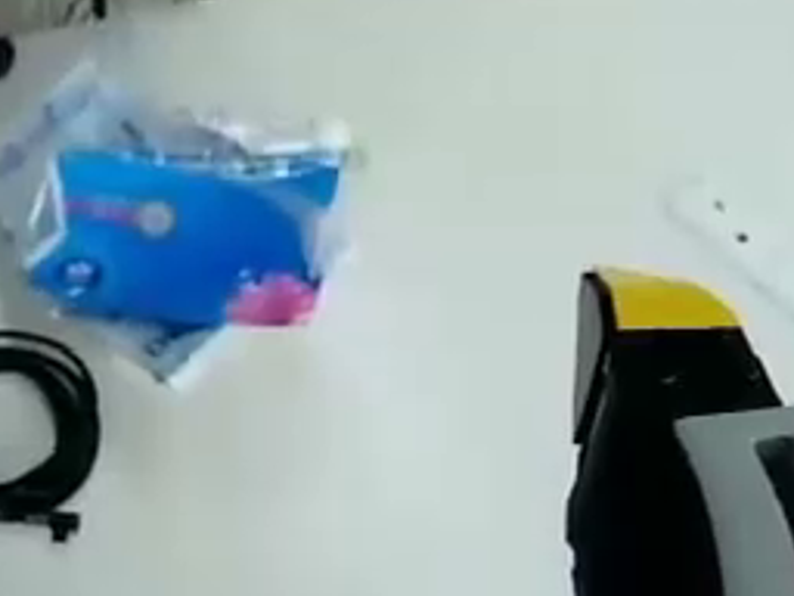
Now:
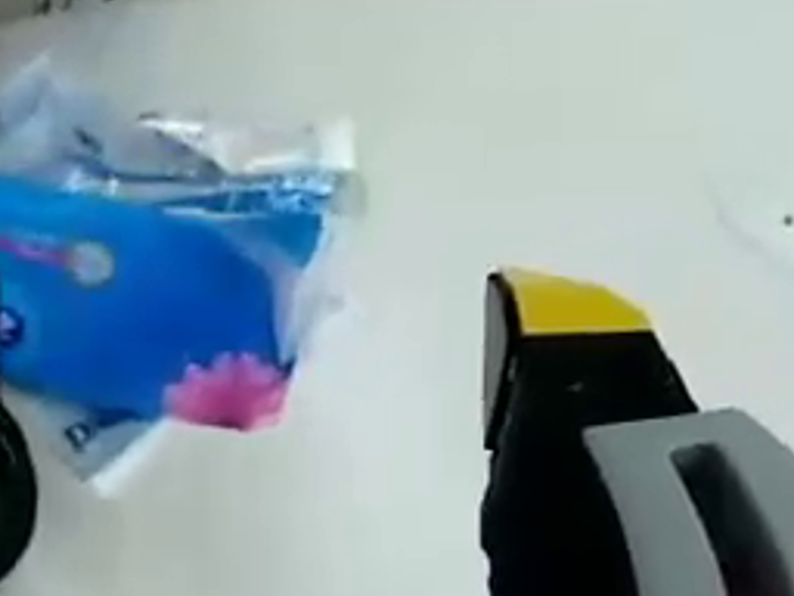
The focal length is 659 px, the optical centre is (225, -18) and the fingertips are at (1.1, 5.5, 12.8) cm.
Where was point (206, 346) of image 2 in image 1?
[253, 270]
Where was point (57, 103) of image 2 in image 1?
[103, 101]
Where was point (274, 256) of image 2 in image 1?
[301, 204]
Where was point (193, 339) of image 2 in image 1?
[242, 268]
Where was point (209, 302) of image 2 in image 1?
[251, 243]
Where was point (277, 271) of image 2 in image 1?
[304, 215]
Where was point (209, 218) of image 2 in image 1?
[247, 181]
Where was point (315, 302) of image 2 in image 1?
[335, 239]
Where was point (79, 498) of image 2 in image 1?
[156, 398]
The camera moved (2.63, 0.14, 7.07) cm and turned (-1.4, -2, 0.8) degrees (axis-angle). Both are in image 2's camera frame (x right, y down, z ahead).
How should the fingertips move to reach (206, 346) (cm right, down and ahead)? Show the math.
Same point in image 1: (253, 270)
Lens distortion: too large to triangulate
Depth by eye ≈ 16.8 cm
Right of the camera ≈ -0.5 cm
Down from the camera ≈ 10.4 cm
From the fingertips = (right, down, depth) - fingertips = (-0.5, 10.4, 16.8) - (1.1, 5.5, 12.8) = (-1.6, 4.9, 4.0) cm
Would the fingertips close on that exact spot? no
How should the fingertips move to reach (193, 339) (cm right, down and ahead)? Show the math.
Same point in image 1: (242, 268)
Lens distortion: too large to triangulate
Depth by eye ≈ 17.1 cm
Right of the camera ≈ -0.9 cm
Down from the camera ≈ 10.4 cm
From the fingertips = (right, down, depth) - fingertips = (-0.9, 10.4, 17.1) - (1.1, 5.5, 12.8) = (-2.0, 4.9, 4.3) cm
Would the fingertips close on that exact spot? no
